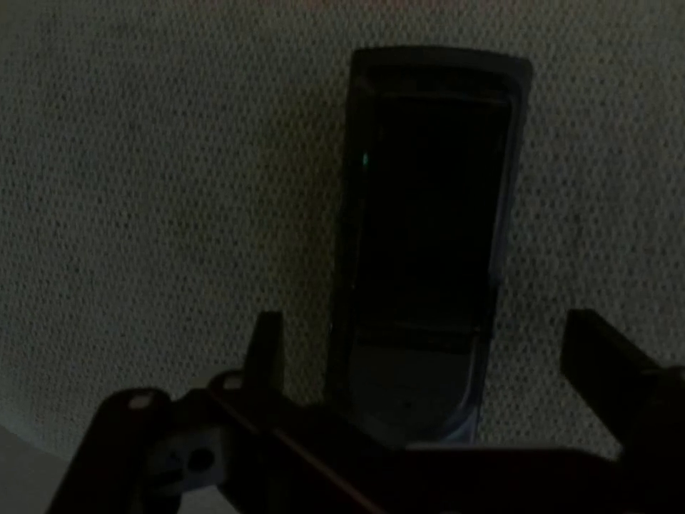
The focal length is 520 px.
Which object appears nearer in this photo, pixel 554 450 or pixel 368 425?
pixel 554 450

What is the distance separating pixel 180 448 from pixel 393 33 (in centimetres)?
14.5

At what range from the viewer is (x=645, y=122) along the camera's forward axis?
16.9cm

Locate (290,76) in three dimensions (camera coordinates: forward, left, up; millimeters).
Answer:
(179, 18, 62)

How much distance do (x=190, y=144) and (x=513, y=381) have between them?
0.14 meters

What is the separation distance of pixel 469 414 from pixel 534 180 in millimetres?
78

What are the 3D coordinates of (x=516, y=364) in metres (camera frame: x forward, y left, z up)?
(0.181, -0.059, -0.037)

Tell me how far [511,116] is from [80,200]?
146 millimetres

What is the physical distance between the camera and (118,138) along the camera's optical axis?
18.1 centimetres

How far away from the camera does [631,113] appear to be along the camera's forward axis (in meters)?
0.17

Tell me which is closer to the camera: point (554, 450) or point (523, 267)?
point (554, 450)

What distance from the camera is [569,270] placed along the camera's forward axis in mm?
173

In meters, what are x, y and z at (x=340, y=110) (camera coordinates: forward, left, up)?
(0.176, 0.001, 0.049)

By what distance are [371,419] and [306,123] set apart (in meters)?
0.10

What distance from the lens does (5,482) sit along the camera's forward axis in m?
1.21

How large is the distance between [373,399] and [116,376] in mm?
102

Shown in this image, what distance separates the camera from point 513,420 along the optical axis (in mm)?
187

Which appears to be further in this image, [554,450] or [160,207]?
[160,207]

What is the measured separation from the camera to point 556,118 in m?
0.17

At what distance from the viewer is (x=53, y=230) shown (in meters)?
0.19

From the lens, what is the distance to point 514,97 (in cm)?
15.4
